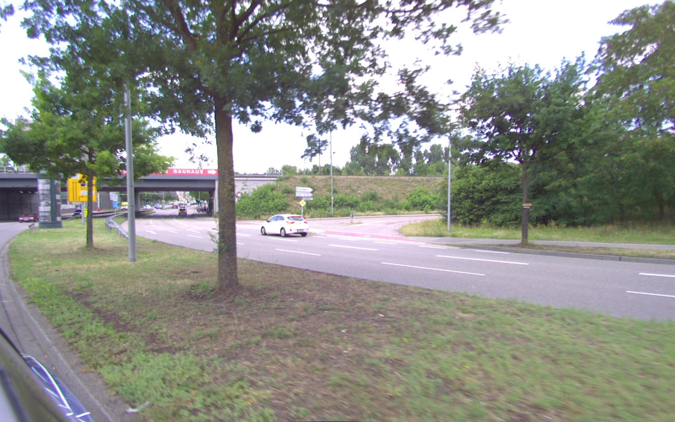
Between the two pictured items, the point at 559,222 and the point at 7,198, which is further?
the point at 7,198

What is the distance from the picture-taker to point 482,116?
4.22 metres

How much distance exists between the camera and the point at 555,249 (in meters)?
15.0

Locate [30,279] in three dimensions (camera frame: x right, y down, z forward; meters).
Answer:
(-6.55, 1.46, 7.60)

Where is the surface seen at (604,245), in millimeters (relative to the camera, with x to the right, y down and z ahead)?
(12264, 1585, 15805)

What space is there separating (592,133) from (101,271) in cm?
1622

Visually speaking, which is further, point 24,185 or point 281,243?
point 24,185

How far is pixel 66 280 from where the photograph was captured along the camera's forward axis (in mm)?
7669

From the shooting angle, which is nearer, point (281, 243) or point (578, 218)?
point (281, 243)

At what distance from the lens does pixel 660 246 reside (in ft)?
49.4

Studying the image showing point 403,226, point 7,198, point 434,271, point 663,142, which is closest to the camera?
point 434,271

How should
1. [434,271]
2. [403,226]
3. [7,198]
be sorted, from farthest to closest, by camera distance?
1. [7,198]
2. [403,226]
3. [434,271]

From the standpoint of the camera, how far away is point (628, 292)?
715 cm

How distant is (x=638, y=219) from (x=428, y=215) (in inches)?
1209

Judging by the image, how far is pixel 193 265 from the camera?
1016cm

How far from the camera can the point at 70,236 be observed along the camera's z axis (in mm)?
23133

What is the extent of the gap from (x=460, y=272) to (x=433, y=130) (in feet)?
17.2

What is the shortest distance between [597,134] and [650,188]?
560 inches

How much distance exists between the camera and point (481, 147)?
461 centimetres

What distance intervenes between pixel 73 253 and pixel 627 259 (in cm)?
2009

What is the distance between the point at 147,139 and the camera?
1380 cm

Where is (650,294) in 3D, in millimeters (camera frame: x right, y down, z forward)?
(6378, 1645, 7025)

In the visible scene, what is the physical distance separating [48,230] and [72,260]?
22.4m
